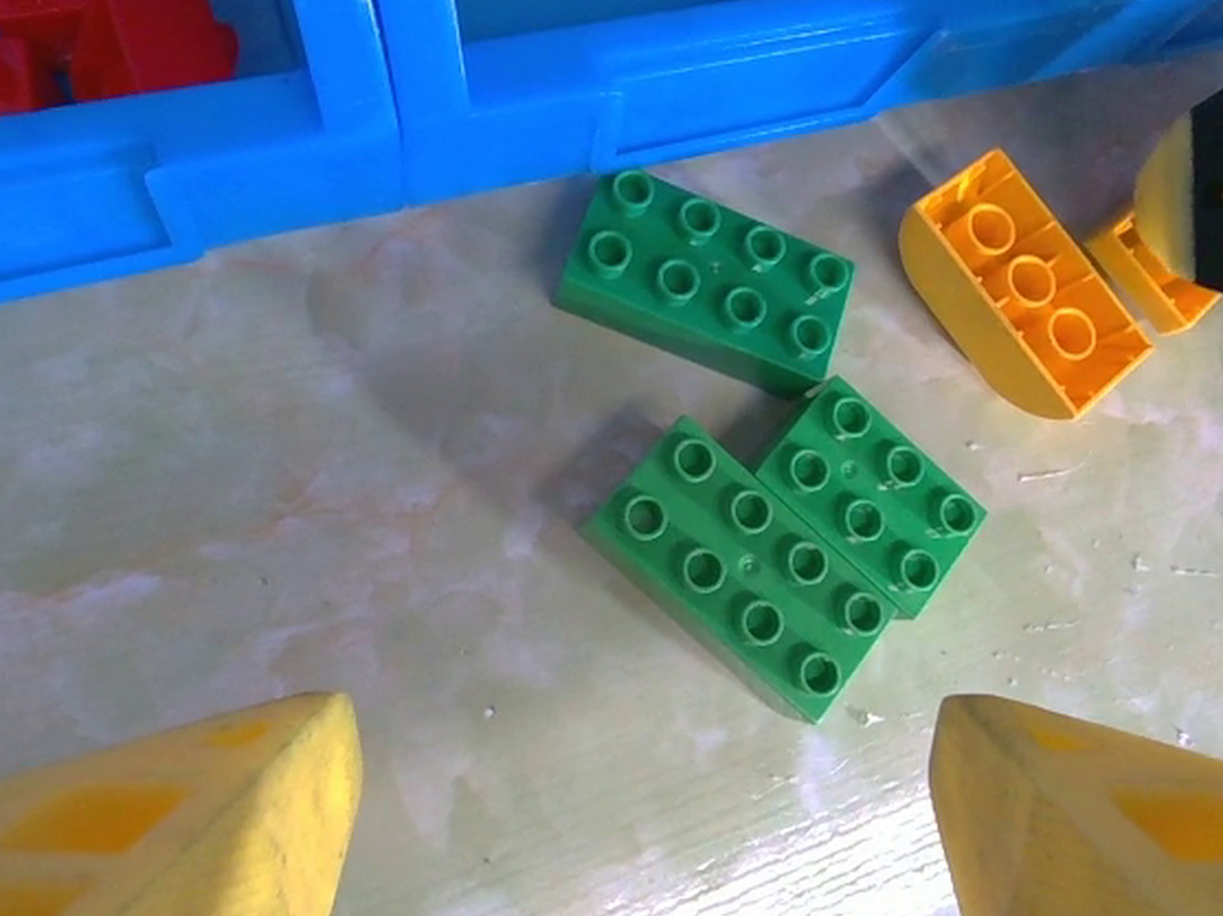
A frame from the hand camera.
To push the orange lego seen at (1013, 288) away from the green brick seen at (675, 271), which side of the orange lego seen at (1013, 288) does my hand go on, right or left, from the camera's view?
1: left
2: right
1
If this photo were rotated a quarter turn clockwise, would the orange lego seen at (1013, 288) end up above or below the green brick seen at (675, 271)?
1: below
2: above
1
